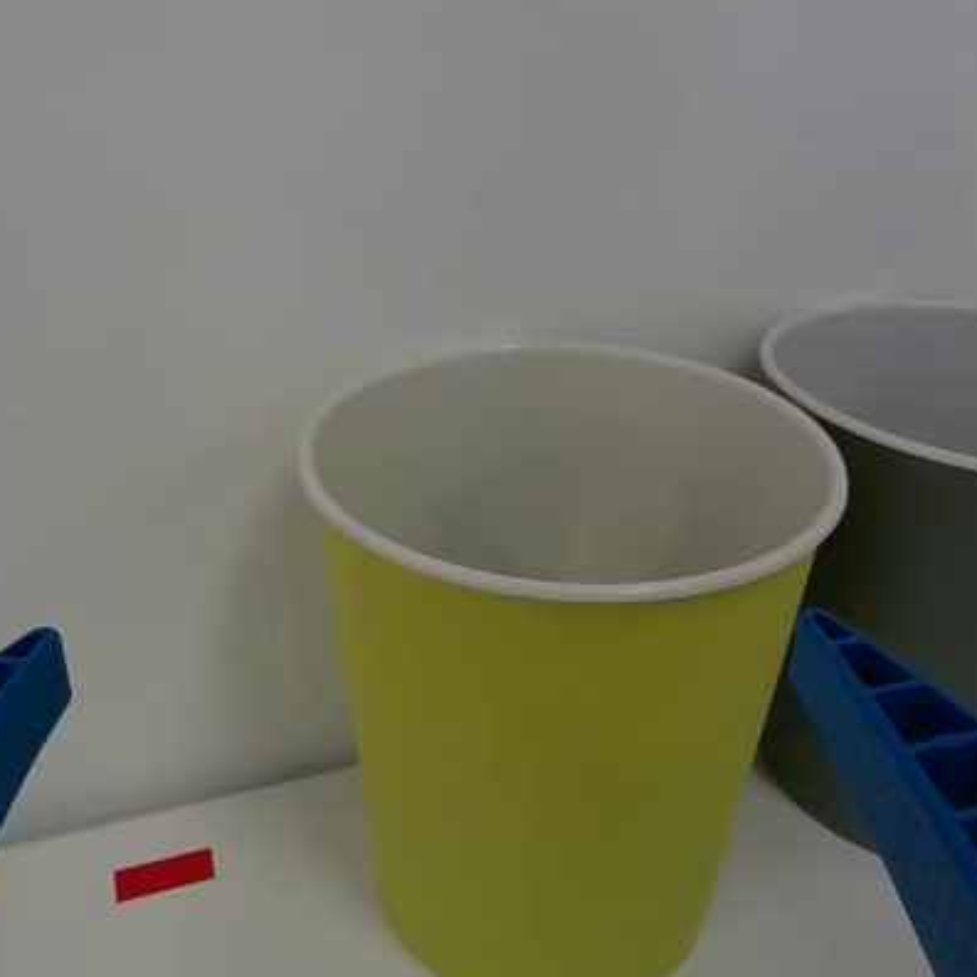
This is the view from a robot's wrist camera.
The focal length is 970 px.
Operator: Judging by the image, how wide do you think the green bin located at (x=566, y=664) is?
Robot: About 0.17m.
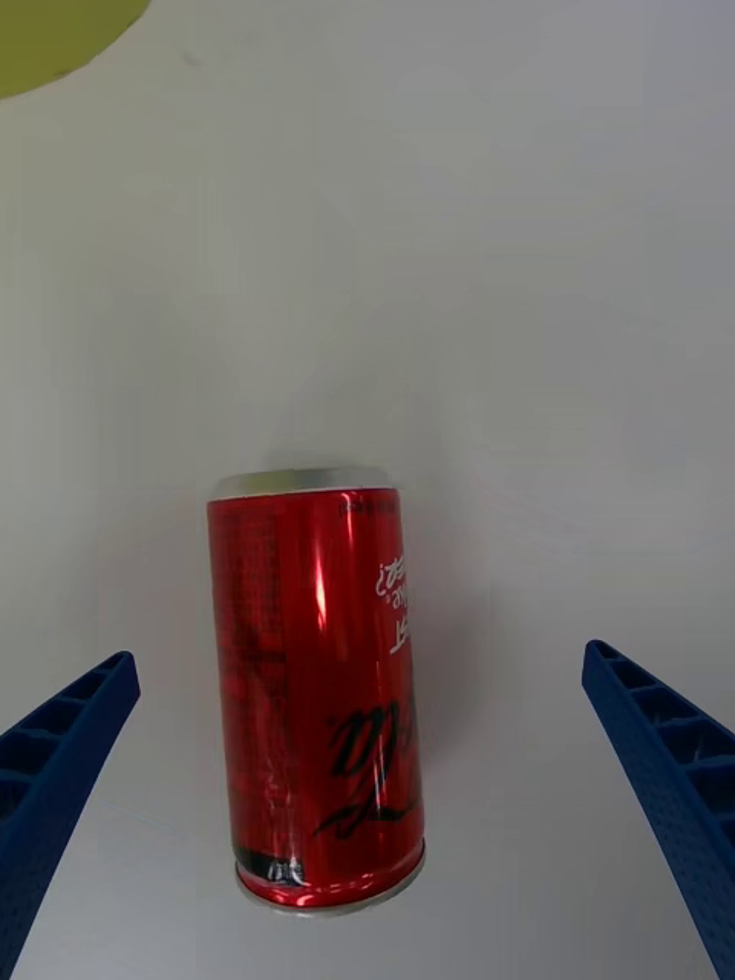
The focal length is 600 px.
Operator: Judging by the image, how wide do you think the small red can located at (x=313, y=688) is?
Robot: About 0.05m.
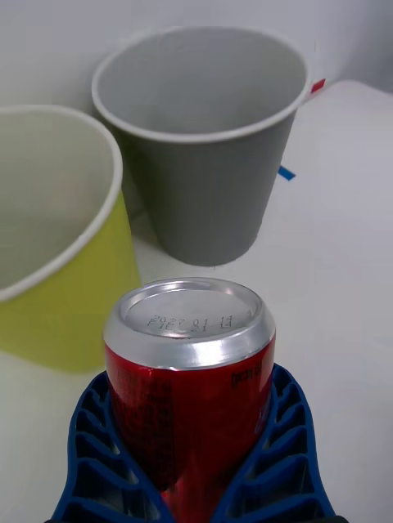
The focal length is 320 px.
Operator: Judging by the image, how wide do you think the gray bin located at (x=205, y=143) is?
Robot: About 0.19m.
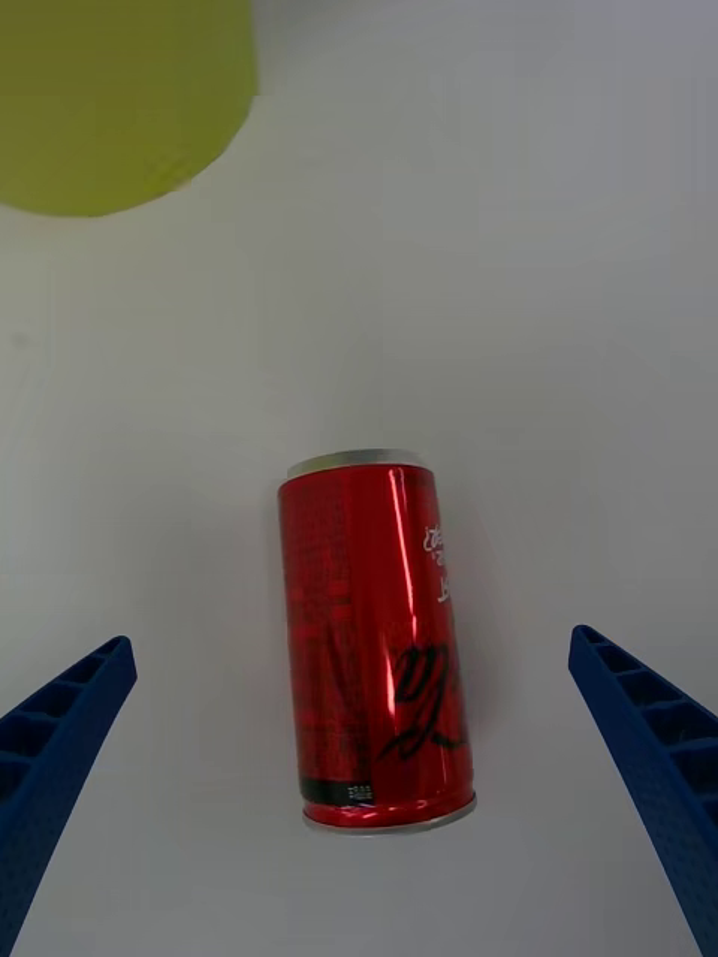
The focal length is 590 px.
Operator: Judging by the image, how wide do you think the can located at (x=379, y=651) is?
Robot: About 0.05m.
